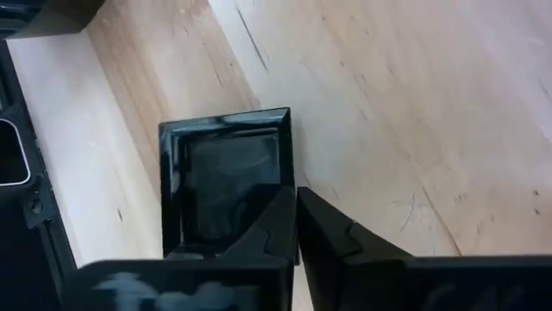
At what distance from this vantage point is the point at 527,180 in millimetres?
99

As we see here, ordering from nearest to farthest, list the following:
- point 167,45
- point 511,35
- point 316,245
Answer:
point 316,245
point 511,35
point 167,45

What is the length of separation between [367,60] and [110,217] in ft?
0.52

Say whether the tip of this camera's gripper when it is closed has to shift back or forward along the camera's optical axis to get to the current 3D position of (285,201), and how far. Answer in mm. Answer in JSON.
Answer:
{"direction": "back", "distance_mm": 18}

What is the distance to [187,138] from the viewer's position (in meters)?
0.13

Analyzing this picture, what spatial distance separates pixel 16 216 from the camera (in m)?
0.17

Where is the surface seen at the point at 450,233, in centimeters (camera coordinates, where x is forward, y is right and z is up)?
(10.5, 6.6, -3.0)

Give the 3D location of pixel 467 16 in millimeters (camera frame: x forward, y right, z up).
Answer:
(108, 75, 54)

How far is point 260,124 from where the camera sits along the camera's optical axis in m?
0.12

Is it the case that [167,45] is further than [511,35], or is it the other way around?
[167,45]

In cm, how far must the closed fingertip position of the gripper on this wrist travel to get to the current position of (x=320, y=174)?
1.9

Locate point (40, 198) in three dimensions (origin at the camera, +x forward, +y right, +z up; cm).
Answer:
(16.9, -14.3, -2.6)

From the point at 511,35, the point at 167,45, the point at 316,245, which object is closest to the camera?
the point at 316,245

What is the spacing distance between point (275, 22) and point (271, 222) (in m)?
0.10

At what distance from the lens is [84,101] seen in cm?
17.1

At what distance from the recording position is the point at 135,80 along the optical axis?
6.29 inches

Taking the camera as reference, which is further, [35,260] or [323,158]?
[35,260]

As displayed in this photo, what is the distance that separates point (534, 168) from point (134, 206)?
17.9 cm

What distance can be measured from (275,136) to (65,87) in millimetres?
148

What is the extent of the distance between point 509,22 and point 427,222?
0.08 m

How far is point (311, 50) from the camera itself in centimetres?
12.8

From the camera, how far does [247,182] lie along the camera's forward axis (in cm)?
12.7

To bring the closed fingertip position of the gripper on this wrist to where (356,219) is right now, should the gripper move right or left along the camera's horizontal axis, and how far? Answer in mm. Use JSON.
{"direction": "right", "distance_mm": 23}

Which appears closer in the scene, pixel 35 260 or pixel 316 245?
pixel 316 245

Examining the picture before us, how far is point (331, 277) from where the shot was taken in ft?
0.23

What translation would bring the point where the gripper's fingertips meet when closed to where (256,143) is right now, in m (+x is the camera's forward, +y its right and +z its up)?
(0.017, -0.019, 0.024)
